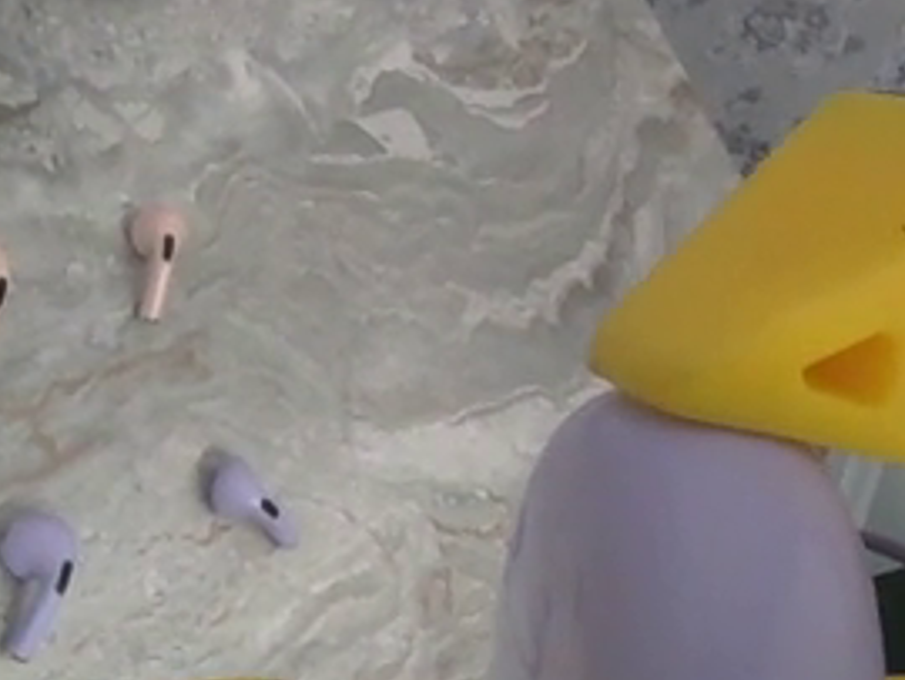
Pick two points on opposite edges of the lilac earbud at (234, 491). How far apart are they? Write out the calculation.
Real size ≈ 3.3 cm
Edges: (205, 462), (288, 545)
Size in pixels = √((288 - 205)² + (545 - 462)²) = 117 px
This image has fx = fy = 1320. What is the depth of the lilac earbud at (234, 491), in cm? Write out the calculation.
Distance = focal length · real size / size in pixels = 1320 · 3.3 / 117 = 37.2 cm
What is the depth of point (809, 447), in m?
0.09
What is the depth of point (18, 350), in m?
0.33
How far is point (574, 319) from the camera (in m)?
0.52
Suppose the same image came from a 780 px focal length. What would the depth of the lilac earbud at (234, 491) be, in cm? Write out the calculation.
Distance = focal length · real size / size in pixels = 780 · 3.3 / 117 = 22.0 cm
